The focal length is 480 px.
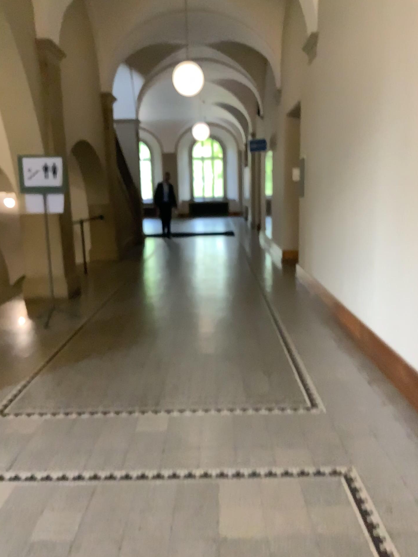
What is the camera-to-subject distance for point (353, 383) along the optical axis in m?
3.66

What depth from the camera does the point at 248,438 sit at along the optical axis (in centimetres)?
285

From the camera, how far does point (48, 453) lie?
107 inches

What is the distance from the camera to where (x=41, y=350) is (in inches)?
176

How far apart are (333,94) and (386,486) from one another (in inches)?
155

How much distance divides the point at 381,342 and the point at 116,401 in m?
2.06

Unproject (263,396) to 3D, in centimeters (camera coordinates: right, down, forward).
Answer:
(39, 85, 343)

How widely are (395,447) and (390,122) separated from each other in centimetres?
221

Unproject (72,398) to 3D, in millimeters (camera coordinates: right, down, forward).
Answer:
(-979, 866, 3433)

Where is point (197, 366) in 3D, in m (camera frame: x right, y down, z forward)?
(-0.10, 0.74, 4.06)

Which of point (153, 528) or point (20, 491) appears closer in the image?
point (153, 528)

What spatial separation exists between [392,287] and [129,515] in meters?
2.41

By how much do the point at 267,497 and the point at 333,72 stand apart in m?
4.27

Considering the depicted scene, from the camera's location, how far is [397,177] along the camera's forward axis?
335 centimetres

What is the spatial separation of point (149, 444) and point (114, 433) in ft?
0.88

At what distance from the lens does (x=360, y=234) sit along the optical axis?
13.8ft

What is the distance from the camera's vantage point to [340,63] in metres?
4.69

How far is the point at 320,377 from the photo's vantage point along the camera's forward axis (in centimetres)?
379

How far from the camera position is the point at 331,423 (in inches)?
120
